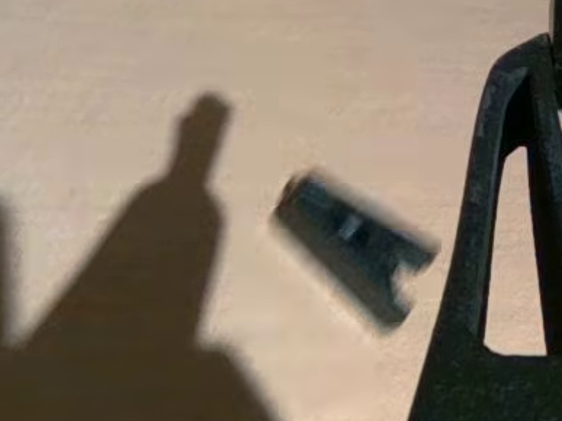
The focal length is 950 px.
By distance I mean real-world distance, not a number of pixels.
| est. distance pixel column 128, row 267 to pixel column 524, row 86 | 23.7cm |
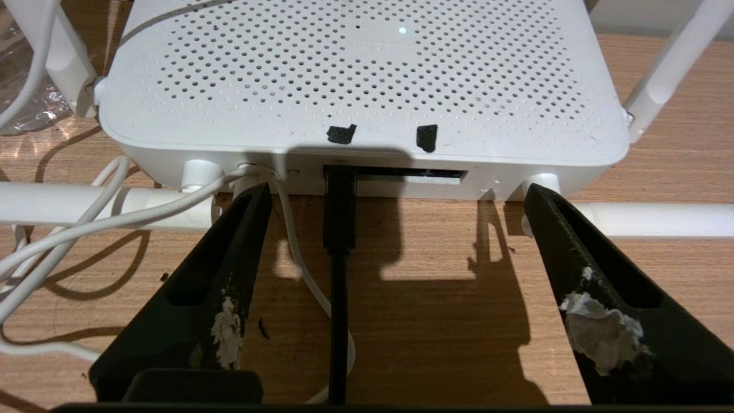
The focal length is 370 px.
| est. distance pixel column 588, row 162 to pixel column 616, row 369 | 8.3cm |
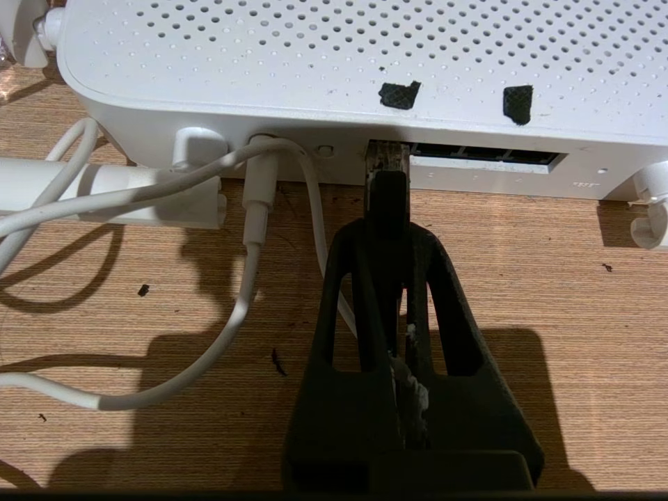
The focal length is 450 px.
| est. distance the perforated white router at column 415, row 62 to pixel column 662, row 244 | 8.1cm |
